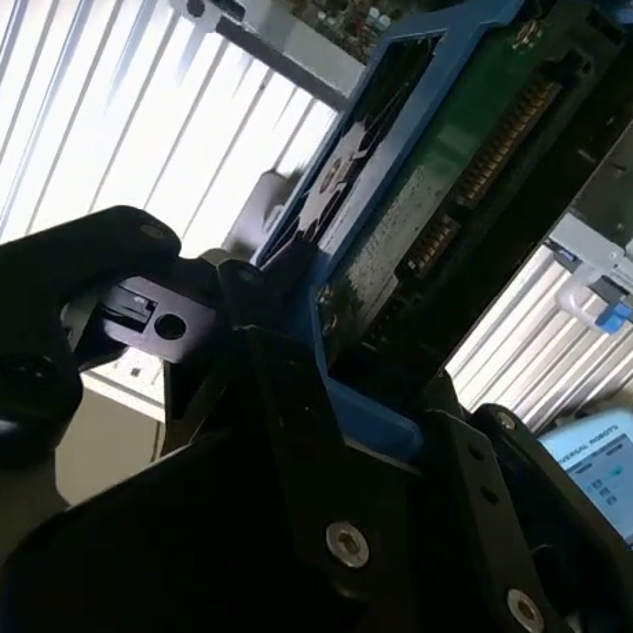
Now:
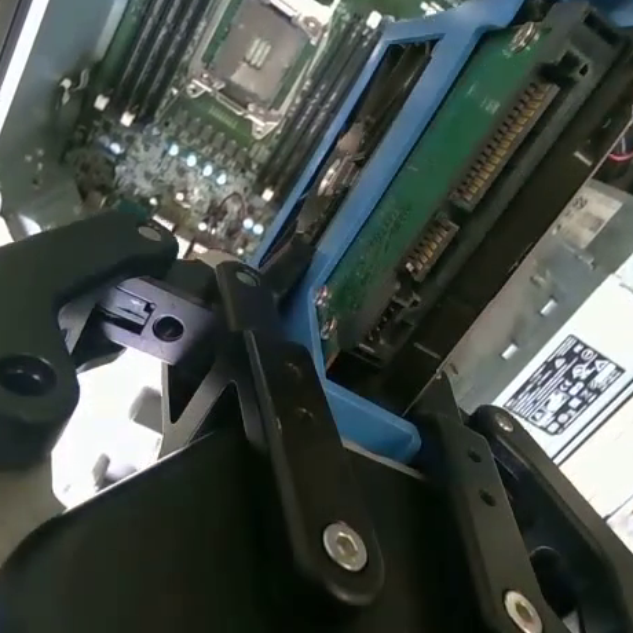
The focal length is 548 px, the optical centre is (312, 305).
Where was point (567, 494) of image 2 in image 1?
on the gripper
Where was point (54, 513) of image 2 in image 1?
on the gripper
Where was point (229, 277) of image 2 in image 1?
on the gripper
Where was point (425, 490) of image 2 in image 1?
on the gripper
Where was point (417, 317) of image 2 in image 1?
moved
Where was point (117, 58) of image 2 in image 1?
out of view
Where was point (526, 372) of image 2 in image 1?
out of view
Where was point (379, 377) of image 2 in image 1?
moved
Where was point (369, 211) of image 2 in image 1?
moved
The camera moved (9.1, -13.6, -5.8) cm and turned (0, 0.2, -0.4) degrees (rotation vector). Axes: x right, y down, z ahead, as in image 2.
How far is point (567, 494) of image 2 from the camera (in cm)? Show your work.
Match in image 1: it moves with the camera, so can't triangulate
Depth by eye ~ 10.6 cm
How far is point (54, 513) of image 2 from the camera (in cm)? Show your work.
Match in image 1: it moves with the camera, so can't triangulate
Depth by eye ~ 6.7 cm
